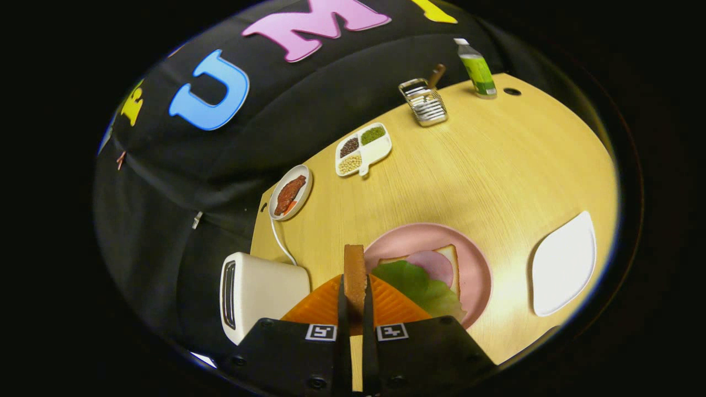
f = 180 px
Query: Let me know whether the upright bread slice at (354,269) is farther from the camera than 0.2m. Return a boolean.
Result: False
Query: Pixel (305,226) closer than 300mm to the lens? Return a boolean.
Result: False
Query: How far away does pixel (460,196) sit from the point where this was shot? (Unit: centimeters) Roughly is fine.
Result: 25cm
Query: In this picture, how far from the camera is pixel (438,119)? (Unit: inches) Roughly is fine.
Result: 13in
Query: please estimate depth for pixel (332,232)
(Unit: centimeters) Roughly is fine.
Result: 38cm
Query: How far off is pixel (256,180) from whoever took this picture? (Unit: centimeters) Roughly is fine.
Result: 70cm
